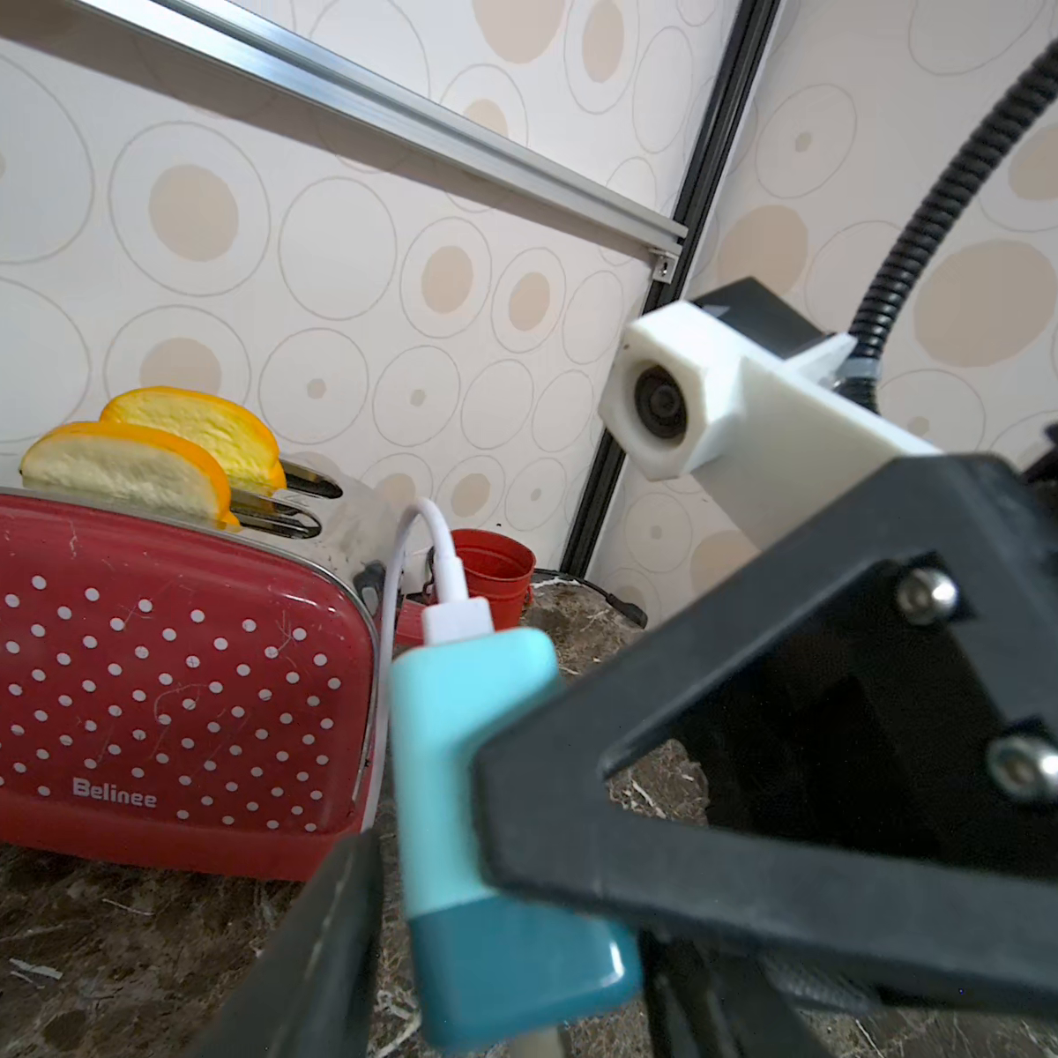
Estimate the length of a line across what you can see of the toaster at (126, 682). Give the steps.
Physical size ≈ 18.7 cm
Edge pixels: (116, 862), (137, 509)
Apparent size = √((137 − 116)² + (862 − 509)²) = 354 px
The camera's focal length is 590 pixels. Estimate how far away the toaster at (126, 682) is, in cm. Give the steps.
Distance = focal length × physical size ÷ apparent size = 590 × 18.7 ÷ 354 = 31.2 cm
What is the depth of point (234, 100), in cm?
39.9
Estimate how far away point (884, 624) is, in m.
0.086
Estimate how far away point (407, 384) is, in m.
0.603
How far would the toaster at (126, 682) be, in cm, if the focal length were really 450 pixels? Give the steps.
Distance = focal length × physical size ÷ apparent size = 450 × 18.7 ÷ 354 = 23.8 cm
